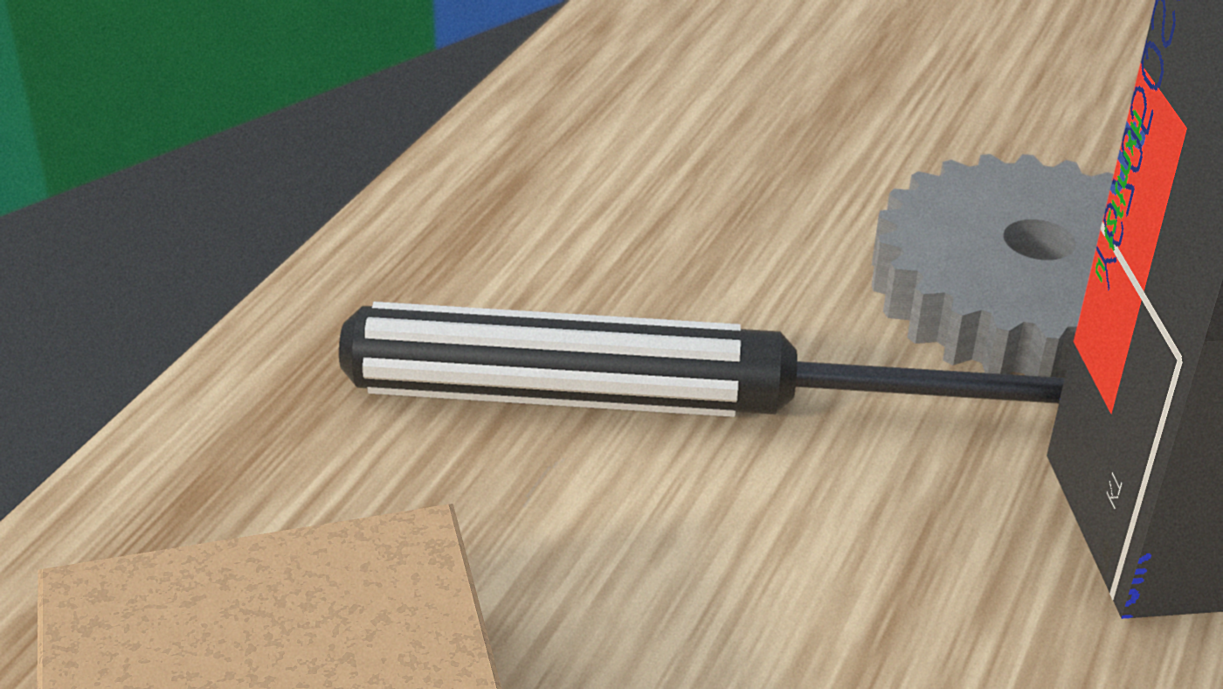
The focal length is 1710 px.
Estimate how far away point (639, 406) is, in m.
0.296
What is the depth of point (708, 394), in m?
0.291
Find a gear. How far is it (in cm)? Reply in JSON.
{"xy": [984, 265], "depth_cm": 31.7}
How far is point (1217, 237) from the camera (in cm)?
22.4
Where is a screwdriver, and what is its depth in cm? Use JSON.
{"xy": [620, 363], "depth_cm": 29.1}
